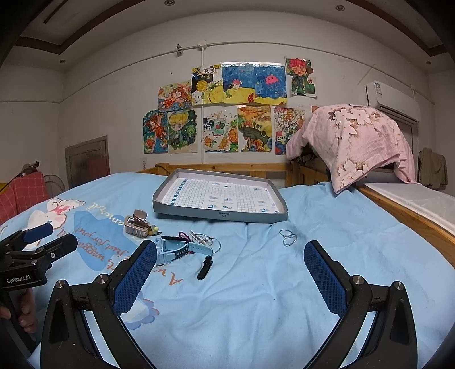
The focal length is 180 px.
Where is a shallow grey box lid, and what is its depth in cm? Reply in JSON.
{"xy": [220, 215], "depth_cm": 41.9}
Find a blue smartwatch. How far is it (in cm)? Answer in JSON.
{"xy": [173, 251], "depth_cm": 29.0}
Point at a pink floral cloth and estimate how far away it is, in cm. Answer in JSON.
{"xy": [358, 139], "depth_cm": 47.5}
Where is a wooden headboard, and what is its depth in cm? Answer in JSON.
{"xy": [227, 167], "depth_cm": 131.8}
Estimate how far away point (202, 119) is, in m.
1.284
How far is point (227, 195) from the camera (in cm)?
54.8
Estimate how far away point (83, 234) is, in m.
0.287
